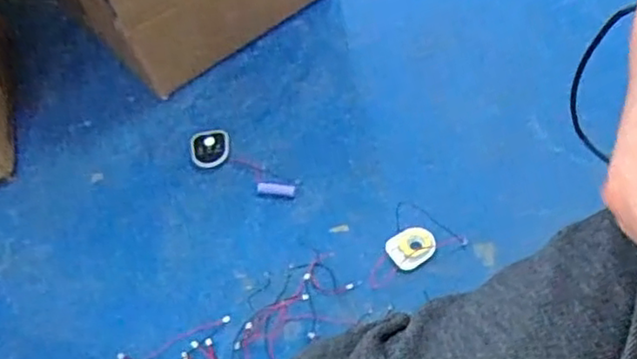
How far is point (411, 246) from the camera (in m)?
0.809
